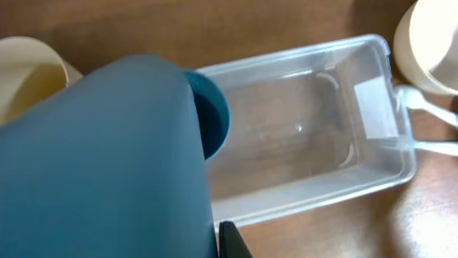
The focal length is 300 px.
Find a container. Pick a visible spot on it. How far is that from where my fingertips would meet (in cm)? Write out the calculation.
Where the fingertips would meet: pixel (214, 236), depth ≈ 9.5 cm
Container: pixel (304, 158), depth ≈ 44.7 cm
Forward = object depth - fingertip depth = 44.7 - 9.5 = 35.2 cm
Right of the fingertips ≈ 13.2 cm
Down from the fingertips ≈ 0.6 cm
Distance = √(forward² + right² + down²) = √(35.2² + 13.2² + 0.6²) = 37.6 cm
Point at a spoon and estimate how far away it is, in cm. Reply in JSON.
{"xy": [413, 98], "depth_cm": 45.9}
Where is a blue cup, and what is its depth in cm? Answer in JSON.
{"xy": [215, 99], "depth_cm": 28.0}
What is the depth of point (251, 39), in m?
0.45
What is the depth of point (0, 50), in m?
0.27
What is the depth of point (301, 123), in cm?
45.0
